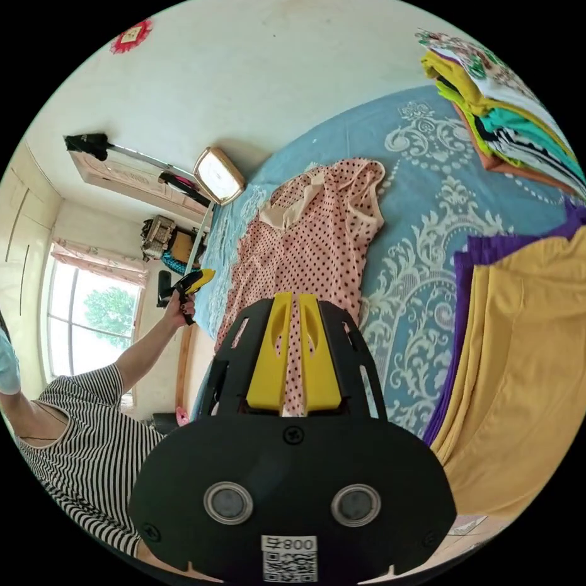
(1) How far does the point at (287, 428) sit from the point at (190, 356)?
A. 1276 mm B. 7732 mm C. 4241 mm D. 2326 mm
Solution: C
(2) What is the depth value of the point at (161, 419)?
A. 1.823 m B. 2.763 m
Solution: B
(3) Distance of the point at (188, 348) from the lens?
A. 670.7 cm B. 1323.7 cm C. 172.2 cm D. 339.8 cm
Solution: D
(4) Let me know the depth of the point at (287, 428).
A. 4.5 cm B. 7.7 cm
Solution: A
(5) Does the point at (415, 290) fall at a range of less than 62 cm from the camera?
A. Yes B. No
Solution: A
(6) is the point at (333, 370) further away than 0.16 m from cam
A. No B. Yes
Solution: A
